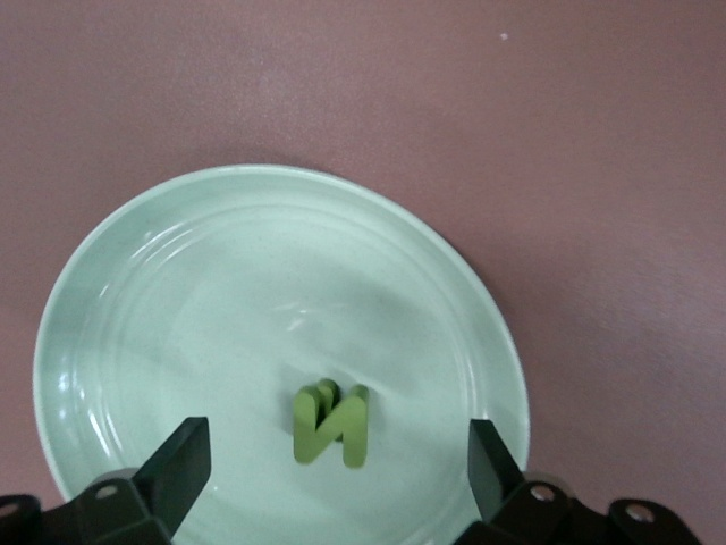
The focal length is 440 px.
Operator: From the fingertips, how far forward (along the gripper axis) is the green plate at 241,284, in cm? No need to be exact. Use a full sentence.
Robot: Moving straight along its axis, the tool tip reaches the level of the green plate at 241,284 after 3 cm.
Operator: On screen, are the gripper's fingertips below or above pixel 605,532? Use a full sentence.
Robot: In the image, the gripper's fingertips are above pixel 605,532.
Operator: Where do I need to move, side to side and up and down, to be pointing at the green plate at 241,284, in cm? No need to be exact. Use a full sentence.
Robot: The gripper is lined up with the green plate at 241,284 once it moves 4 cm to the left and 6 cm up.
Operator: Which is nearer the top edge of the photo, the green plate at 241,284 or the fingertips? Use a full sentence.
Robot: The green plate at 241,284 is nearer the top of the photo than the fingertips.
